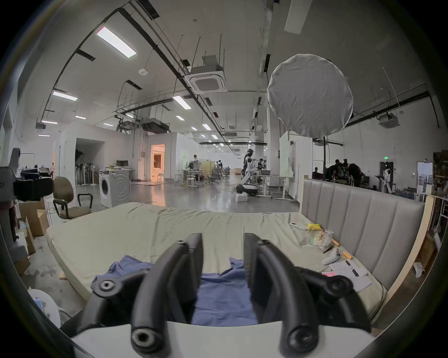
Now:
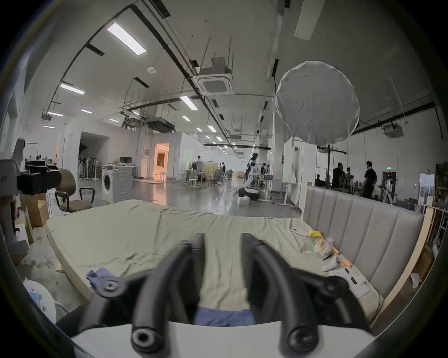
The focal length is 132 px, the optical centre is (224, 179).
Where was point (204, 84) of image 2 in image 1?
[196, 83]
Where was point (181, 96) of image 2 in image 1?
[174, 96]
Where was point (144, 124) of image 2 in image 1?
[139, 126]
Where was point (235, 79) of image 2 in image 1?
[227, 76]
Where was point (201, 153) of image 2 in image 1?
[197, 152]
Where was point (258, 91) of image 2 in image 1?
[251, 87]
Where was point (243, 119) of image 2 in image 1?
[238, 115]
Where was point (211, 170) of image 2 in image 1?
[209, 169]
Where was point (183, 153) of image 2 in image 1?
[179, 153]
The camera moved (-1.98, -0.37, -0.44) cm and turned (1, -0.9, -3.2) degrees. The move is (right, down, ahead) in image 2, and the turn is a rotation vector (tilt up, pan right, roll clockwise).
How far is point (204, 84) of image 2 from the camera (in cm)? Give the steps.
Same point in image 1: (196, 83)
Lens distortion: too large to triangulate
Depth ≈ 308.1 cm
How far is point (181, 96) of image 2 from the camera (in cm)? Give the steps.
Same point in image 1: (174, 96)
Lens distortion: too large to triangulate
Depth ≈ 395.3 cm
